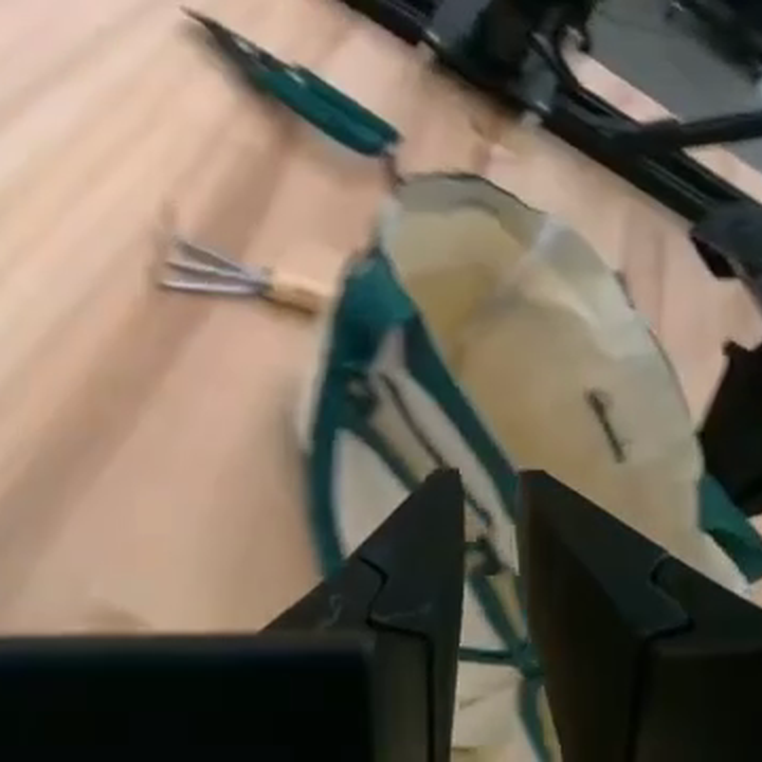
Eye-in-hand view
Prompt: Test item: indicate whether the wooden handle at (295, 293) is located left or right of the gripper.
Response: left

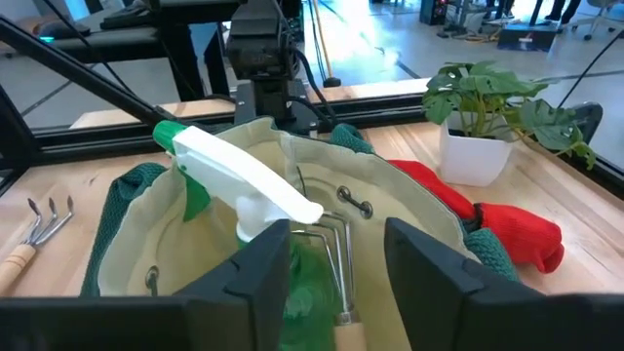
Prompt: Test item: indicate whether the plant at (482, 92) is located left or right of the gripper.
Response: right

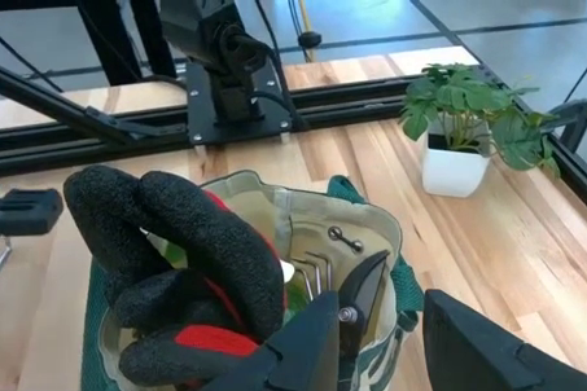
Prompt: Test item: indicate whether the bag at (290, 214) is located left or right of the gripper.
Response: left

